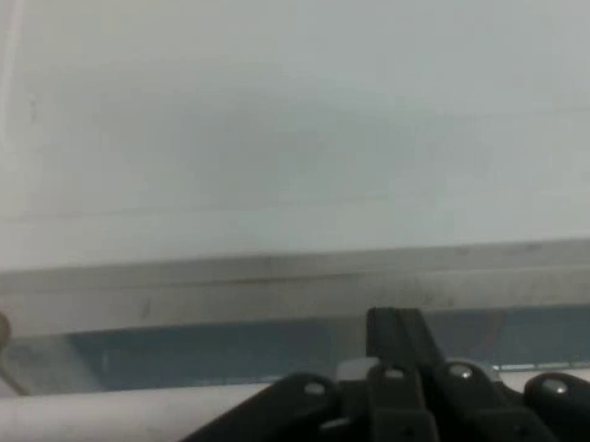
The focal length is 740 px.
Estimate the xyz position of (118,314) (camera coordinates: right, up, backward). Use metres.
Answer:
(-0.067, -0.035, -0.281)

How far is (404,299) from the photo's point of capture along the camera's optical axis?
280 millimetres

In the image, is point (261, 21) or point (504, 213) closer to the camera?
point (504, 213)

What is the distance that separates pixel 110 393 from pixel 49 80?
131 mm

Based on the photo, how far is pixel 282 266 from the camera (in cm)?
26.2

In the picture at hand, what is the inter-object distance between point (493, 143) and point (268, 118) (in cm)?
8.5

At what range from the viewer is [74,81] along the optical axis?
299 mm

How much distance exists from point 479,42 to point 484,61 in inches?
0.42

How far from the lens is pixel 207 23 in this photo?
0.314m

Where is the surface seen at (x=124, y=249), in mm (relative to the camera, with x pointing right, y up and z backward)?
(-60, -10, -260)

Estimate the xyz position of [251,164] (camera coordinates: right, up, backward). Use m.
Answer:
(-0.016, 0.021, -0.276)

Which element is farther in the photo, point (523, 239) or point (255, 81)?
point (255, 81)

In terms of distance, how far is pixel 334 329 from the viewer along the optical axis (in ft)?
0.994

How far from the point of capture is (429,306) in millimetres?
286

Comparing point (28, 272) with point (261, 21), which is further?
point (261, 21)

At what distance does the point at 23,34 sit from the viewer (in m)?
0.312

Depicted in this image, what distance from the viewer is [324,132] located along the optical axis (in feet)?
0.928

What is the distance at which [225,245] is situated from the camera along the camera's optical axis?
25.9 centimetres

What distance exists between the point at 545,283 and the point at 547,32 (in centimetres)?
10.4

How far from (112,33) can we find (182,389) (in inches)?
6.13

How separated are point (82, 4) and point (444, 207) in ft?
0.591
